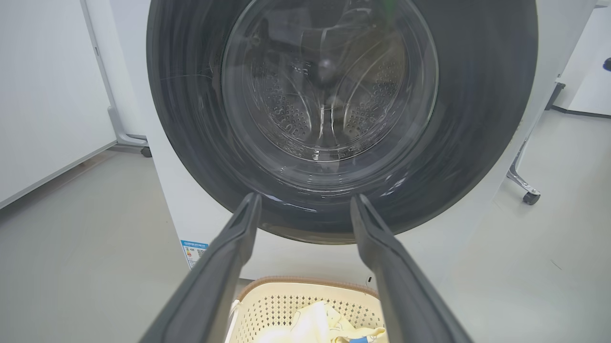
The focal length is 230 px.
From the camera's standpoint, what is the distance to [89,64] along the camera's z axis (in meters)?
0.878

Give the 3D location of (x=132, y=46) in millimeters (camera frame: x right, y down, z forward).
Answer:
(-225, -156, 301)

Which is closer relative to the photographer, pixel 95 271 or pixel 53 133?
pixel 95 271

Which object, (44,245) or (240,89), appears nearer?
(240,89)

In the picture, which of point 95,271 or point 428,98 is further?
point 95,271

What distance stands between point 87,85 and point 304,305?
1.111m

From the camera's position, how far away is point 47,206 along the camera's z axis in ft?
2.486

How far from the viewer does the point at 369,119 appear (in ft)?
1.197

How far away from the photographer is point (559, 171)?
1172mm

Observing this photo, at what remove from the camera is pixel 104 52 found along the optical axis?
0.898 m

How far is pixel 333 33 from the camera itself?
0.303m

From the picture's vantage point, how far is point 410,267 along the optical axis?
0.066 meters

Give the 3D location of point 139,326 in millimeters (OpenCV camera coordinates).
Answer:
(-337, 329, 465)

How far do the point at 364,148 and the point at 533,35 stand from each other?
22.9 cm

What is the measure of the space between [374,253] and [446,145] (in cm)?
28.3

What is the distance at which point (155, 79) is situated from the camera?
30.3 centimetres

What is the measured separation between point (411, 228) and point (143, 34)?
45.7 centimetres
